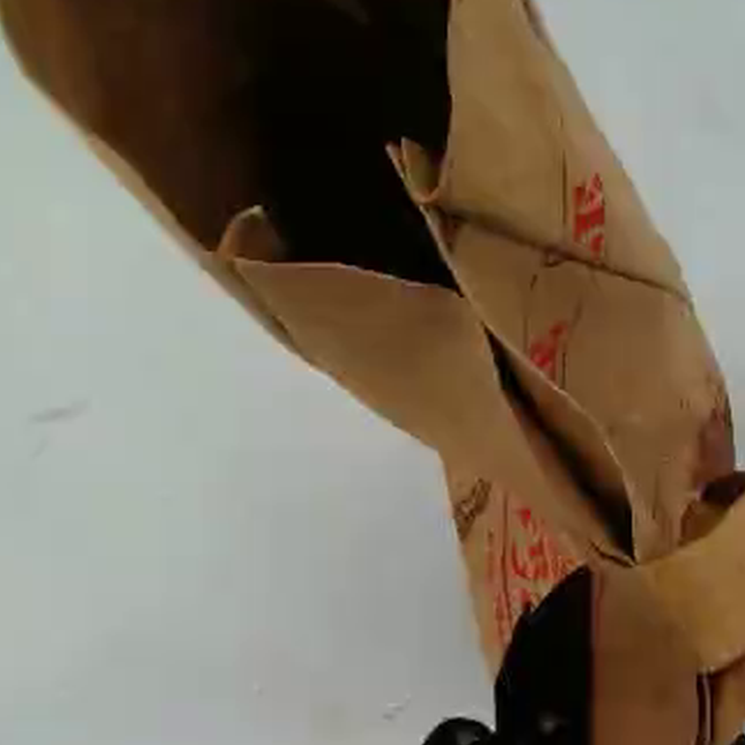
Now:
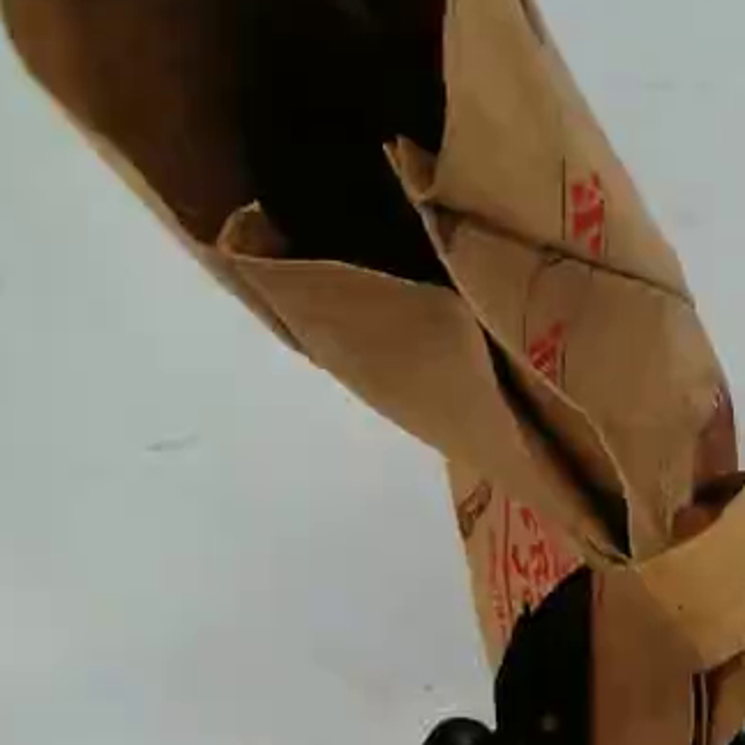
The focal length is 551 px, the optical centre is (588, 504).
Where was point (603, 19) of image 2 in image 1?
out of view
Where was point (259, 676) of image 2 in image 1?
[179, 701]
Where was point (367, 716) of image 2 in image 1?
out of view
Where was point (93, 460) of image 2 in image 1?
out of view
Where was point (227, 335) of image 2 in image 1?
[113, 266]
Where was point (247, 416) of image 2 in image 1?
[145, 373]
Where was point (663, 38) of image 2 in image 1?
out of view
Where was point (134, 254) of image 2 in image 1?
out of view
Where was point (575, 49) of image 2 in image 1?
out of view
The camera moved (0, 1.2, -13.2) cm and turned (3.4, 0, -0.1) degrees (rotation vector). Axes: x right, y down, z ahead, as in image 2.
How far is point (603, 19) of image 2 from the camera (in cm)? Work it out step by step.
In image 1: out of view, so can't triangulate
Depth ≈ 54.7 cm
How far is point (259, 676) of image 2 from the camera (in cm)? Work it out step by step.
In image 1: (179, 701)
Lens distortion: small
With the camera's turn undone = (179, 701) rotated by (-3.4, 0, 0.1) degrees = (169, 738)
Shift in x = 169 - 259 = -90 px
Pixels from centre = 169 - 588 = -419 px
Depth = (focal length × move right - pixels from centre × move ahead) / shift = (551 × 0 - (-419) × (-13.2)) / (-90) = (0 - 5530.8) / (-90) = -5530.8 / (-90) = 61.5 cm
